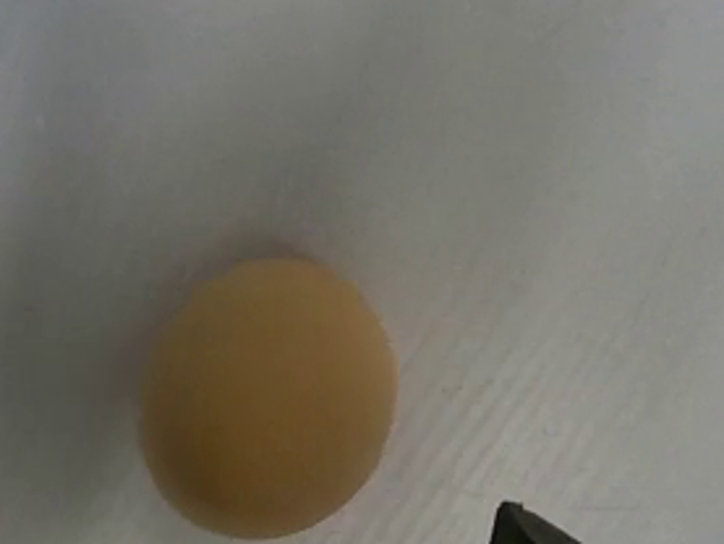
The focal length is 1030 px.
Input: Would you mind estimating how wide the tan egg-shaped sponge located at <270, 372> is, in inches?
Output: 1.5
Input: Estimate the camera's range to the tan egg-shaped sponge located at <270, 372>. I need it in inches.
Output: 5.9
